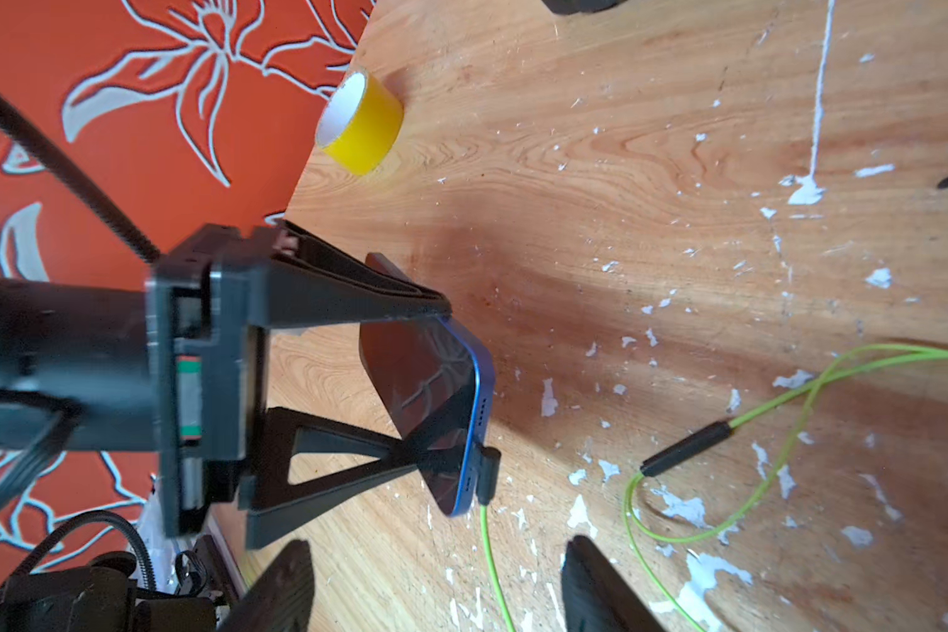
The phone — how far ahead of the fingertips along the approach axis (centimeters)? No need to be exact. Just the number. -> 10
